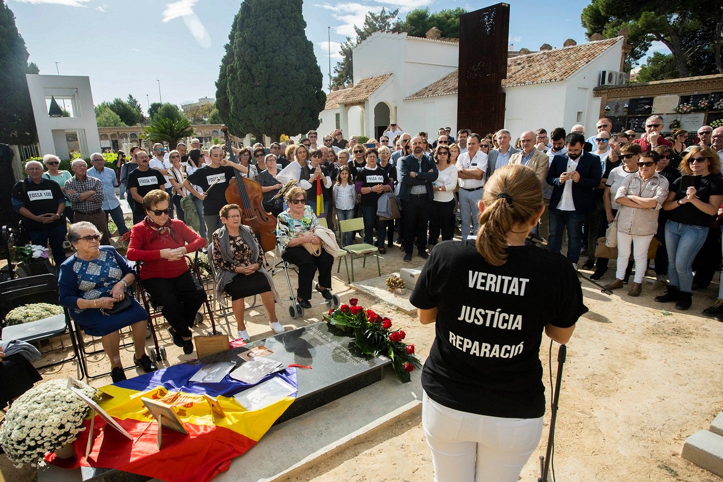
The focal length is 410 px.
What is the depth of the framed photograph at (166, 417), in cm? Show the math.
Endpoints: (146, 397), (185, 433)
Real span ≈ 36.3 cm
Span in the image = √((185 - 146)² + (433 - 397)²) = 53 px
Depth = focal length × real span / span in the image = 410 × 36.3 / 53 = 280.8 cm
